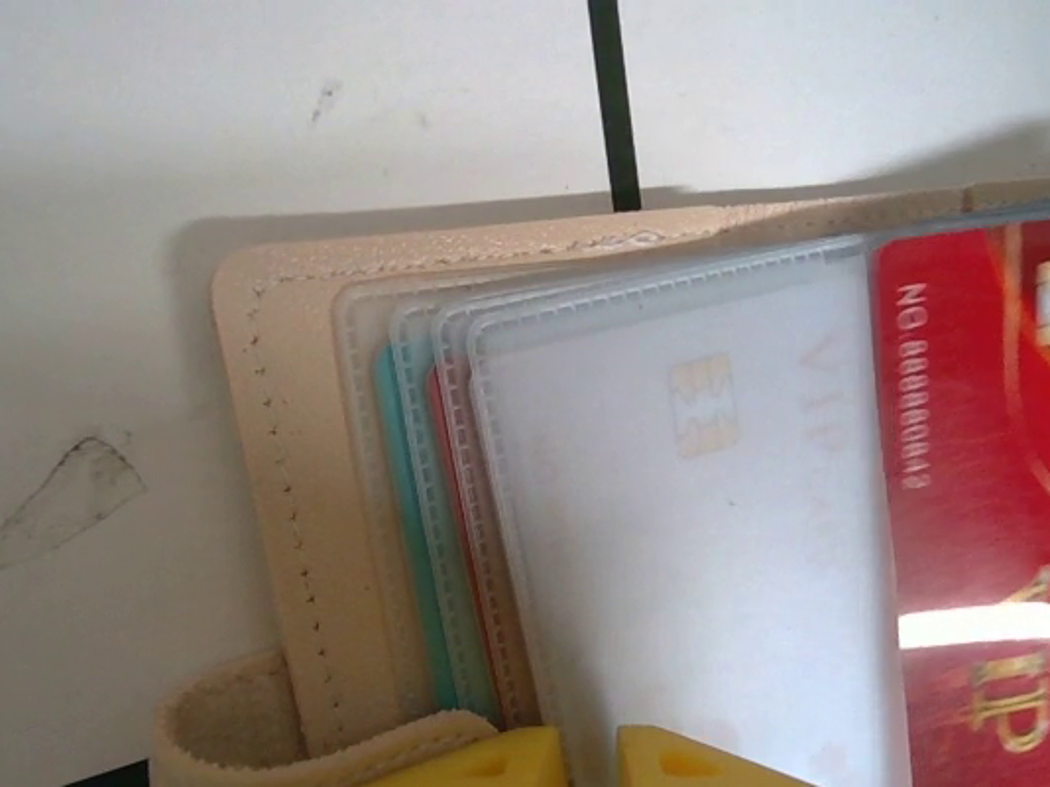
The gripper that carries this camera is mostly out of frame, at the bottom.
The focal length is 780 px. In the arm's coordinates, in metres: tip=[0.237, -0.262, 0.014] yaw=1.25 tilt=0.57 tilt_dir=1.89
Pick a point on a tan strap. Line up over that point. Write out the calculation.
Tan strap: at (242, 732)
Where the gripper would land: (584, 760)
Error right in the picture: about -0.037 m
Error up in the picture: about 0.010 m
Picture right, in the arm's axes = (cos(yaw), sin(yaw)) = (cos(1.25), sin(1.25)) = (0.315, 0.949)
Picture up, in the arm's axes = (-sin(yaw), cos(yaw)) = (-0.949, 0.315)
Move = error right * picture right + error up * picture up = -0.037 * (0.315, 0.949) + 0.010 * (-0.949, 0.315) = (-0.021, -0.032) m
Target = tip + move = (0.237, -0.262) + (-0.021, -0.032) = (0.216, -0.294) m
Length of the move = sqrt((-0.021)^2 + (-0.032)^2) = 0.038 m
Lined up before the move (within 0.02 m)? 0.038 >= 0.02, so no
